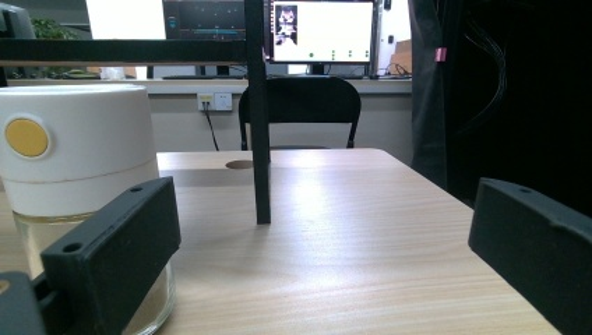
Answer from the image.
If you measured from the camera, would pixel x=479, y=14 or pixel x=165, y=133 be closer?
A. pixel x=479, y=14
B. pixel x=165, y=133
A. pixel x=479, y=14

If you measured from the camera, would pixel x=120, y=226 or pixel x=242, y=229 be closer?
A. pixel x=242, y=229
B. pixel x=120, y=226
B. pixel x=120, y=226

If you measured from the camera, would pixel x=529, y=196 or pixel x=494, y=277 be closer?
A. pixel x=529, y=196
B. pixel x=494, y=277
A. pixel x=529, y=196

What is the depth value of pixel x=264, y=236?
A. 44.5 centimeters
B. 28.0 centimeters
C. 70.7 centimeters
D. 112.4 centimeters
B. 28.0 centimeters

What is the direct line distance between pixel x=165, y=133 and pixel x=529, y=196?
A. 163.2 centimeters
B. 25.5 centimeters
C. 47.3 centimeters
D. 87.9 centimeters
A. 163.2 centimeters

